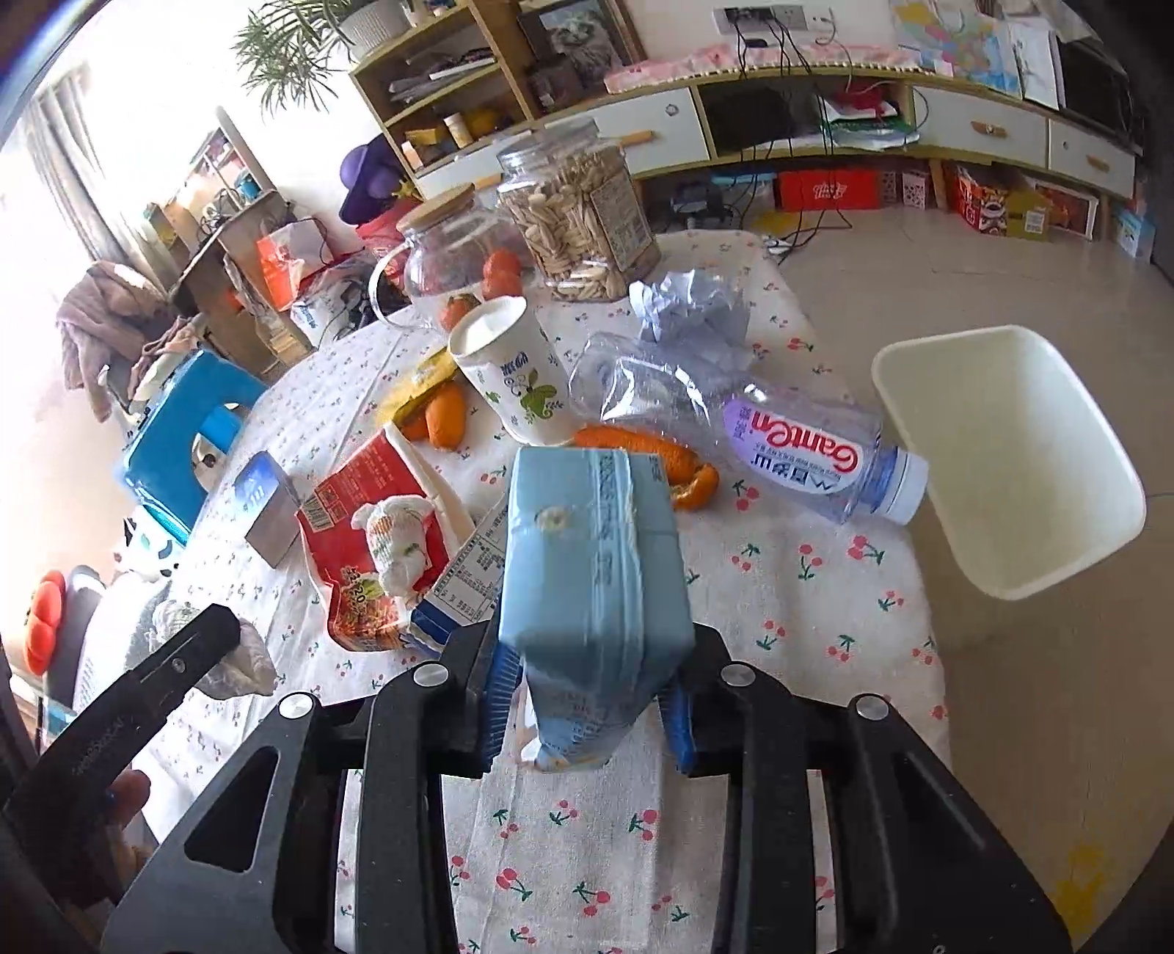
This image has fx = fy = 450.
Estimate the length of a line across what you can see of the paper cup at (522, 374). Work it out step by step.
Actual size: about 4.8 cm
Edges: (483, 396), (557, 356)
Size in pixels = sqrt((557 - 483)^2 + (396 - 356)^2) = 84 px
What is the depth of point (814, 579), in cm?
17.9
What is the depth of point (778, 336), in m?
0.274
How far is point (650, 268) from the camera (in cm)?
35.4
